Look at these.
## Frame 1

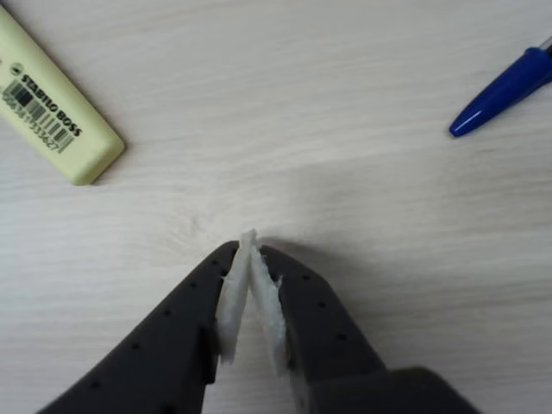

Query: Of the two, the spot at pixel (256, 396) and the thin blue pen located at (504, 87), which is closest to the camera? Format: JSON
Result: {"answer": "thin blue pen located at (504, 87)"}
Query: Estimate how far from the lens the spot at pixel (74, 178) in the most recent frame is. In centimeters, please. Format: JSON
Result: {"answer_cm": 13.4}
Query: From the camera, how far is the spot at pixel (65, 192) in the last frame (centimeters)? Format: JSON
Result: {"answer_cm": 14.4}
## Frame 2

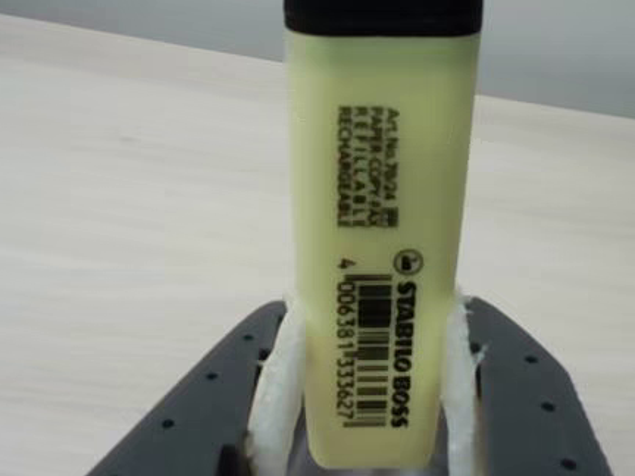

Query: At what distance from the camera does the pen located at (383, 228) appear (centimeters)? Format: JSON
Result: {"answer_cm": 10.1}
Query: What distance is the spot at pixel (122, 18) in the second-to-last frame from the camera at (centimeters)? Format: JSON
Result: {"answer_cm": 13.7}
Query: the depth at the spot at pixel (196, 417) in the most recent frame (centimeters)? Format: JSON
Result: {"answer_cm": 8.0}
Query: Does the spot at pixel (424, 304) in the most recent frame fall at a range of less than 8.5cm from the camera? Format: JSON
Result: {"answer": false}
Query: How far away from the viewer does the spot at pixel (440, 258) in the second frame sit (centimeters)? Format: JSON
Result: {"answer_cm": 10.3}
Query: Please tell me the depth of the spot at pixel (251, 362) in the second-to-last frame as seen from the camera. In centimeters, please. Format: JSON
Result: {"answer_cm": 13.4}
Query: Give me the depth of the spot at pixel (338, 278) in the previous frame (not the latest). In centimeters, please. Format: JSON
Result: {"answer_cm": 12.9}
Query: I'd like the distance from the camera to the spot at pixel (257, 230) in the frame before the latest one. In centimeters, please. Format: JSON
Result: {"answer_cm": 13.2}
